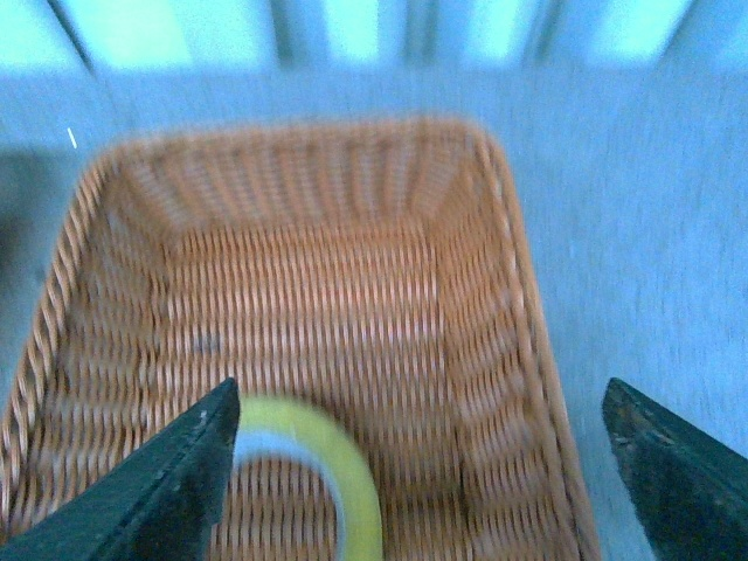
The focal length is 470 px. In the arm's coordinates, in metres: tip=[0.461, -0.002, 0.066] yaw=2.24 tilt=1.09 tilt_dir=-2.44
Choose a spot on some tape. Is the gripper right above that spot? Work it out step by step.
Tape: pixel (351, 479)
Spot straight below the gripper: (401, 496)
Error right in the image ≈ -0.021 m
Error up in the image ≈ -0.001 m
Image right, in the arm's axes = (cos(yaw), sin(yaw)) = (cos(2.24), sin(2.24)) = (-0.620, 0.784)
Image up, in the arm's axes = (-sin(yaw), cos(yaw)) = (-0.784, -0.620)
Move = error right × image right + error up × image up = -0.021 × (-0.620, 0.784) + (-0.001) × (-0.784, -0.620) = (0.014, -0.016) m
New position = tip + move = (0.461, -0.002) + (0.014, -0.016) = (0.475, -0.018) m
Distance to move = √(0.014² + (-0.016)²) = 0.021 m
Lined up (within 0.02 m)? 0.021 ≥ 0.02, so no
